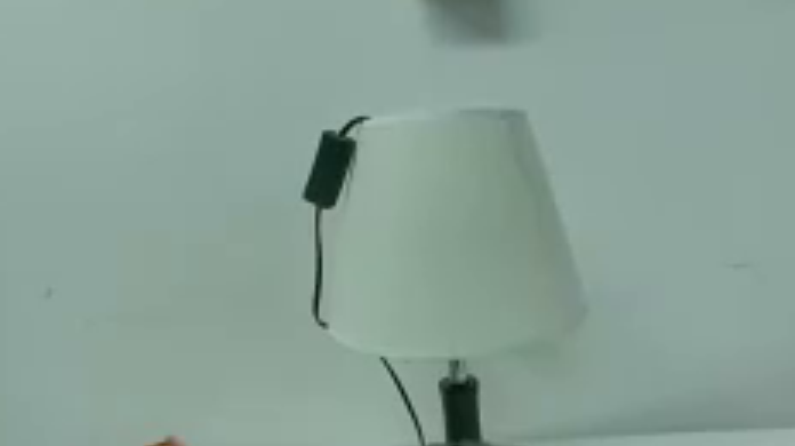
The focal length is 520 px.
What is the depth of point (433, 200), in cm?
35.2
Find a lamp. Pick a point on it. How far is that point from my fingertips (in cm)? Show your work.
Where the fingertips would meet: at (416, 425), depth ≈ 10.7 cm
Lamp: at (450, 262), depth ≈ 34.3 cm
Ahead = object depth - fingertip depth = 34.3 - 10.7 = 23.6 cm
Right of the fingertips ≈ 0.8 cm
Down from the fingertips ≈ 0.1 cm
Total distance = √(ahead² + right² + down²) = √(23.6² + 0.8² + 0.1²) = 23.6 cm
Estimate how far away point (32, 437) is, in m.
0.527
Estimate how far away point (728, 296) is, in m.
0.589
